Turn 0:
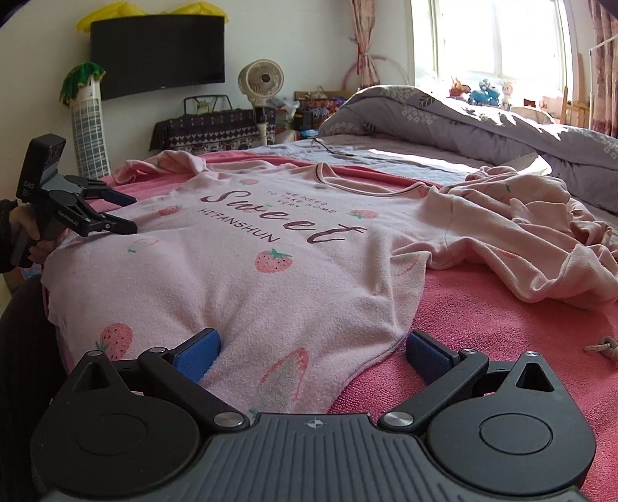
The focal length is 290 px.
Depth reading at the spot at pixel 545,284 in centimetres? ~15.2 centimeters
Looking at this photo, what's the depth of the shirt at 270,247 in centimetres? ~23.5 centimeters
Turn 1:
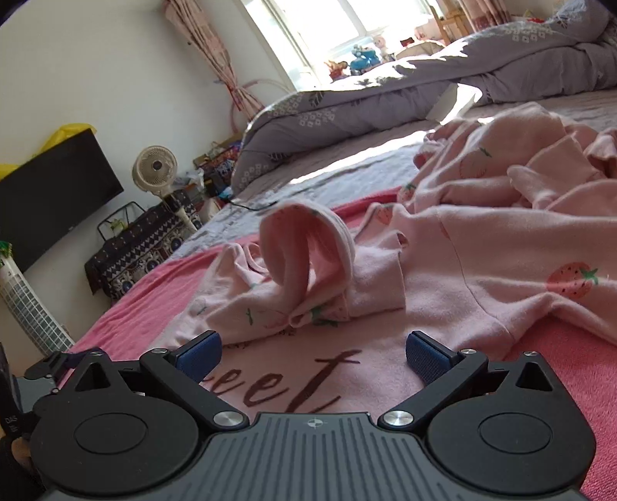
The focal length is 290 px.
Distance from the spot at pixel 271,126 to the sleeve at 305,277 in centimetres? ~95.1 centimeters
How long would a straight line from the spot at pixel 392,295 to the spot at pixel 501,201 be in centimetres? ~12.2 centimeters
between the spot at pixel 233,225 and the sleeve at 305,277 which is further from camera the spot at pixel 233,225
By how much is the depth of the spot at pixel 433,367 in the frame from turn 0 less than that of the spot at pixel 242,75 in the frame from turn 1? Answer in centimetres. 215.3 centimeters
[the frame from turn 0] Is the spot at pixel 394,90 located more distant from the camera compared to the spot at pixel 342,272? yes
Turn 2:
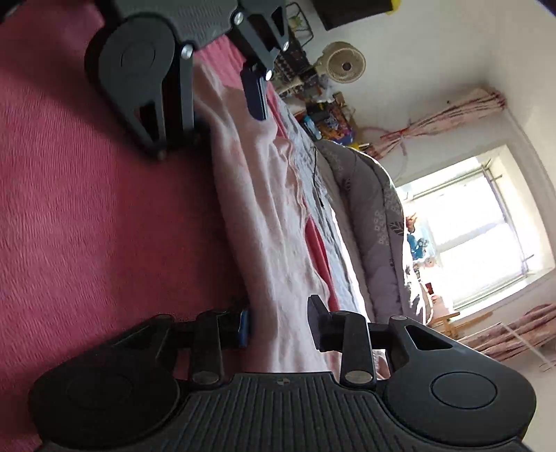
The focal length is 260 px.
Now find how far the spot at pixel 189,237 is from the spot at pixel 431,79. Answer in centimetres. ~283.0 centimeters
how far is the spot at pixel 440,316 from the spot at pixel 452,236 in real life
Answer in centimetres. ~118.2 centimeters
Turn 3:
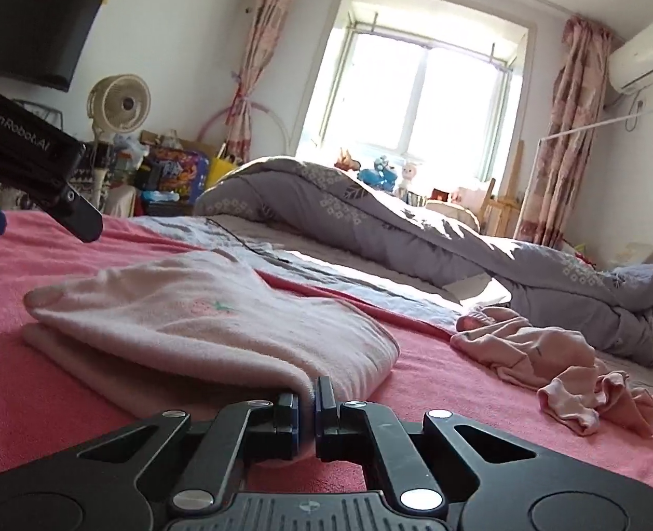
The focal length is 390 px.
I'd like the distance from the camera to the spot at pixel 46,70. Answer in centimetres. ~116.4 centimeters
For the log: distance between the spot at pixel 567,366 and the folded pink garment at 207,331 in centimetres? ~45.6 centimeters
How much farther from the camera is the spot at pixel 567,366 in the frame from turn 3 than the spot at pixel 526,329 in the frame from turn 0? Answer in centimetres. 27.6 centimeters
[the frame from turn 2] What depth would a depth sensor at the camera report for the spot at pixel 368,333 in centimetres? ~8.1 centimeters
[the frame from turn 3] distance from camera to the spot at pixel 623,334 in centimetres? ~86.8 centimeters
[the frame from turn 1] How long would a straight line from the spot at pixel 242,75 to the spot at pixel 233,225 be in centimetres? ~227.3 centimeters
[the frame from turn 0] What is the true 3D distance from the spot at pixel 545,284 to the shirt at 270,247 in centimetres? ~21.3 centimeters
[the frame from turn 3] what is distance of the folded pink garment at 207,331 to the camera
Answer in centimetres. ~17.6 centimeters
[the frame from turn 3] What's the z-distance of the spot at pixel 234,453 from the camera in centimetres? ~6.8 centimeters
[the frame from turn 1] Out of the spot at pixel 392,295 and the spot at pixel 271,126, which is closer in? the spot at pixel 392,295
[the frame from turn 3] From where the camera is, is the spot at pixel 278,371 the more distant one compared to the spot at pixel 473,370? no
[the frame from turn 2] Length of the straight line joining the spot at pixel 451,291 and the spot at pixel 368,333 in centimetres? ~320.9 centimeters
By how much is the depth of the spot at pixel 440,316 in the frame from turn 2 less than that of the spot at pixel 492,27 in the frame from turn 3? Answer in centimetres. 45.2 centimeters
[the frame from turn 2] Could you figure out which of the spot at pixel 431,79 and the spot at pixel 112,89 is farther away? the spot at pixel 431,79
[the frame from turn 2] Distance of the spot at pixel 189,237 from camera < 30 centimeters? yes
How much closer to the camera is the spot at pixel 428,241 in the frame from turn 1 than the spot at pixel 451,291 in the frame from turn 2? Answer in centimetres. 235.9 centimeters
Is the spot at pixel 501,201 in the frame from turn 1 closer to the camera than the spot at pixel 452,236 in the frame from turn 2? yes
